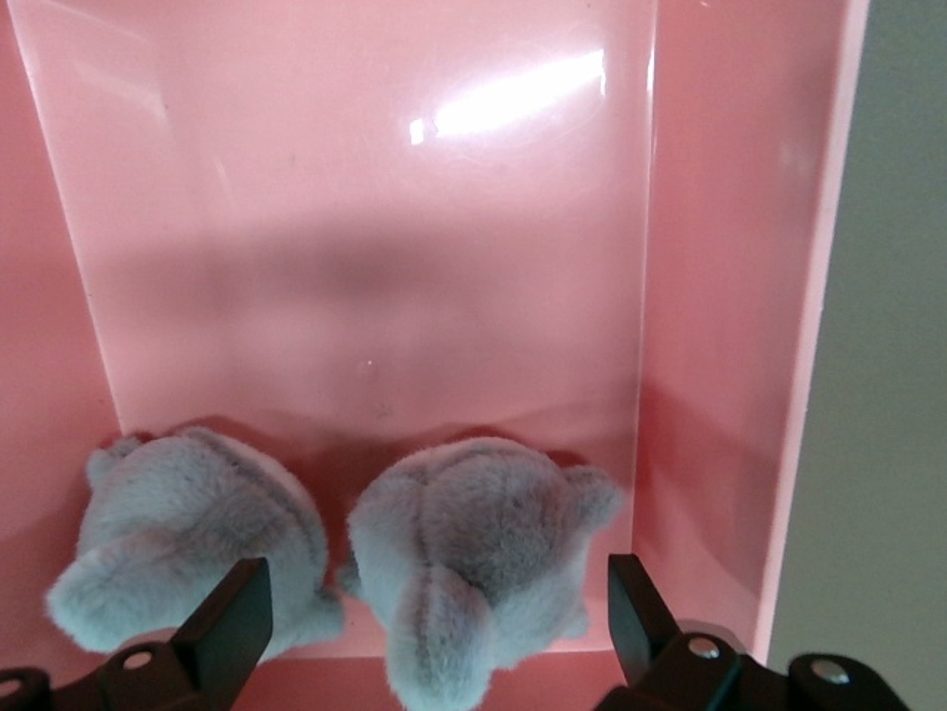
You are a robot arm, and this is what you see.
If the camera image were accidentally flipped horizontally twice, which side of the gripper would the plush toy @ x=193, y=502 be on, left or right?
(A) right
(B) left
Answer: B
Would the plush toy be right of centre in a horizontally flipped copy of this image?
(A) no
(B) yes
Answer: B
